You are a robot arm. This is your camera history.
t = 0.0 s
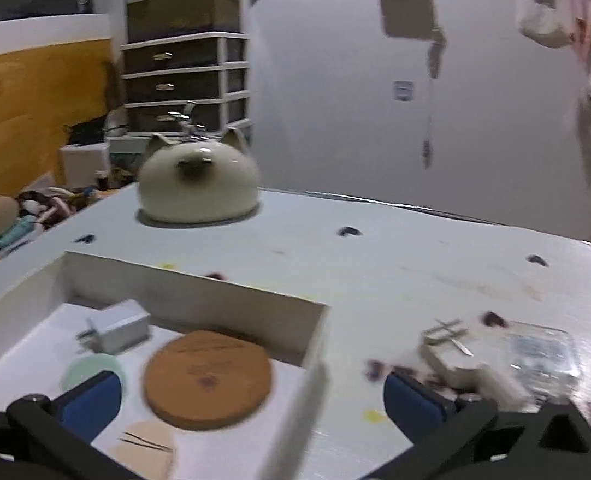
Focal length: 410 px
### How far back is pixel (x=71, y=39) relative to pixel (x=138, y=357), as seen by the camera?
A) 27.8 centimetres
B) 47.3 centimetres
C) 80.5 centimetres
C)

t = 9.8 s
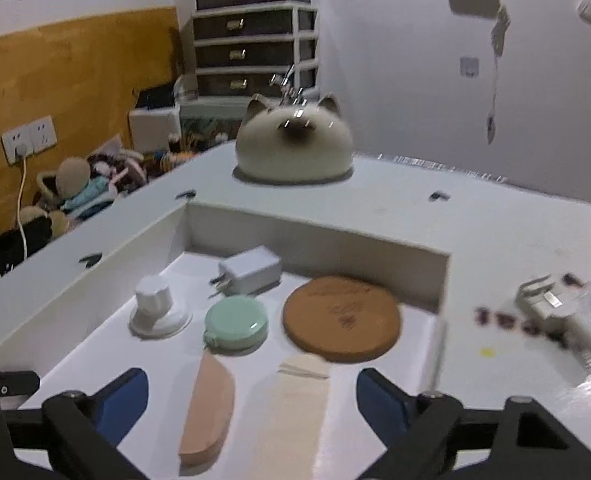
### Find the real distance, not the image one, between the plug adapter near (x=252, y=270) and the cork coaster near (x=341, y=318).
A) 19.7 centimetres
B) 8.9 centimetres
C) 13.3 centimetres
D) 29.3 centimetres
B)

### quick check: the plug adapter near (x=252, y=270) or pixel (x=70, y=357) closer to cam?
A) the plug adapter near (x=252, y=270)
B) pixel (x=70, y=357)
B)

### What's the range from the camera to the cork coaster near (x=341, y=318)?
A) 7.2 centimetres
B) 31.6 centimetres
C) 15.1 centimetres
B)

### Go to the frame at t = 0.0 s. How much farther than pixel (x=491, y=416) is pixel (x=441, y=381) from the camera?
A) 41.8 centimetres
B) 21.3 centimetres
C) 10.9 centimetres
B)

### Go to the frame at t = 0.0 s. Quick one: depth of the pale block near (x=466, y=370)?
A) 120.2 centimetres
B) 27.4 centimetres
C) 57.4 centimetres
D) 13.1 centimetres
B)

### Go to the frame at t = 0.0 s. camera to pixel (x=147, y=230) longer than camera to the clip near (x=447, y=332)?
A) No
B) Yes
B)

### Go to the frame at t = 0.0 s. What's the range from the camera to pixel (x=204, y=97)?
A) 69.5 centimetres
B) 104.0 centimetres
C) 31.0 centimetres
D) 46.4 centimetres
B)

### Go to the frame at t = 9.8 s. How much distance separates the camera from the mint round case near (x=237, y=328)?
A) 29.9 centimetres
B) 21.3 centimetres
A)

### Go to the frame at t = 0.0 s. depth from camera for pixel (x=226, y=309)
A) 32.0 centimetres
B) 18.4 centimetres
A)

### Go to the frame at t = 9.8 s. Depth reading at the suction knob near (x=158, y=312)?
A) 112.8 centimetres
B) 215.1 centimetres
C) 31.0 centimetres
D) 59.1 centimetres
C)

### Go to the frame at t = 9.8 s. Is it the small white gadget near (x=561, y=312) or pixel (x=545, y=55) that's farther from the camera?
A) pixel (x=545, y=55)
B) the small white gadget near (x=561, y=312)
A)

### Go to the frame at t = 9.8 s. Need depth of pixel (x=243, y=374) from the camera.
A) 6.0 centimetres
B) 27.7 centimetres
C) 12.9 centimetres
B)

